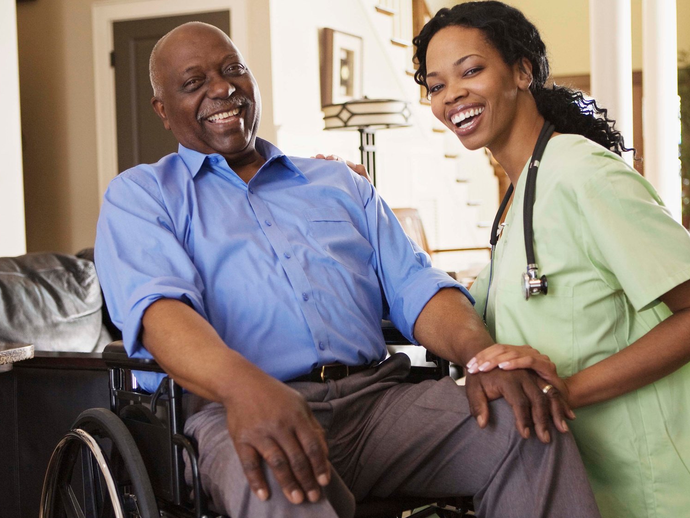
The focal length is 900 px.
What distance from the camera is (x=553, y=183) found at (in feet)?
4.56

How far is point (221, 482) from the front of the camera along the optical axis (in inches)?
48.5

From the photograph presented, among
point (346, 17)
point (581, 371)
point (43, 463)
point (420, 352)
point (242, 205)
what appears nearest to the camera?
point (581, 371)

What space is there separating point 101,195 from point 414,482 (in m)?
4.81

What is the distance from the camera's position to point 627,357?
1.32 metres

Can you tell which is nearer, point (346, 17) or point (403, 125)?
point (403, 125)

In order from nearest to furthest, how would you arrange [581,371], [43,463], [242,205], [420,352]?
[581,371], [242,205], [43,463], [420,352]

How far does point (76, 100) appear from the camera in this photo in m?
5.76

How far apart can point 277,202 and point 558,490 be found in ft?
2.46

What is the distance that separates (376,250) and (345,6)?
14.8ft

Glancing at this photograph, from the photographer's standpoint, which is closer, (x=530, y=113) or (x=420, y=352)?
(x=530, y=113)

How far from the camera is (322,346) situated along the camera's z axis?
5.02 ft

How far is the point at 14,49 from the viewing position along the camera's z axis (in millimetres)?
4081

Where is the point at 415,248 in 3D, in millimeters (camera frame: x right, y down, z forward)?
(139, -21, 1760)

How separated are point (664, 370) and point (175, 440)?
0.74 m

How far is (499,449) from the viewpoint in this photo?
1317mm

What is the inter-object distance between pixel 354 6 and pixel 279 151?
14.8ft

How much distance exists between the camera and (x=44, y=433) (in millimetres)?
2144

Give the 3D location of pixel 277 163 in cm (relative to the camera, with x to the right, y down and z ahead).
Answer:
(-13, -18, 173)

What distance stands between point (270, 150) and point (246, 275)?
356mm

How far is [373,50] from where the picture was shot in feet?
20.4

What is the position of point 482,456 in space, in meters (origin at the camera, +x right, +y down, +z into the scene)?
(0.21, 0.30, 1.34)

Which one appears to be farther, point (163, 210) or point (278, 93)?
point (278, 93)
